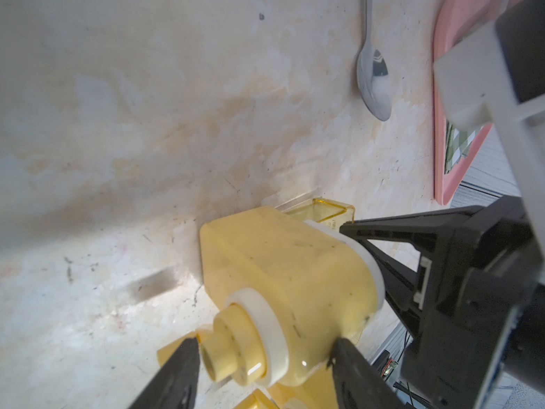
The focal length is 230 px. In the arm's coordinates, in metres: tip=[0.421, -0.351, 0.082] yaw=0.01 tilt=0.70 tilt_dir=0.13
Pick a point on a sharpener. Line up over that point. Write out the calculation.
Sharpener: pixel (285, 278)
Where the gripper would land: (255, 339)
Error right in the image ≈ 0.012 m
Error up in the image ≈ 0.024 m
Image right, in the arm's axes = (cos(yaw), sin(yaw)) = (cos(0.01), sin(0.01)) = (1.000, 0.010)
Image up, in the arm's axes = (-sin(yaw), cos(yaw)) = (-0.010, 1.000)
Move = error right * image right + error up * image up = 0.012 * (1.000, 0.010) + 0.024 * (-0.010, 1.000) = (0.012, 0.024) m
Target = tip + move = (0.421, -0.351) + (0.012, 0.024) = (0.433, -0.327) m
Distance to move = sqrt(0.012^2 + 0.024^2) = 0.027 m
Lined up before the move (within 0.02 m)? 0.027 >= 0.02, so no
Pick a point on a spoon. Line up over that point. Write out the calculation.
Spoon: pixel (374, 82)
Where the gripper would land: (255, 339)
Error right in the image ≈ 0.155 m
Error up in the image ≈ 0.096 m
Image right, in the arm's axes = (cos(yaw), sin(yaw)) = (cos(0.01), sin(0.01)) = (1.000, 0.010)
Image up, in the arm's axes = (-sin(yaw), cos(yaw)) = (-0.010, 1.000)
Move = error right * image right + error up * image up = 0.155 * (1.000, 0.010) + 0.096 * (-0.010, 1.000) = (0.154, 0.098) m
Target = tip + move = (0.421, -0.351) + (0.154, 0.098) = (0.575, -0.253) m
Distance to move = sqrt(0.154^2 + 0.098^2) = 0.183 m
Lined up before the move (within 0.02 m)? 0.183 >= 0.02, so no
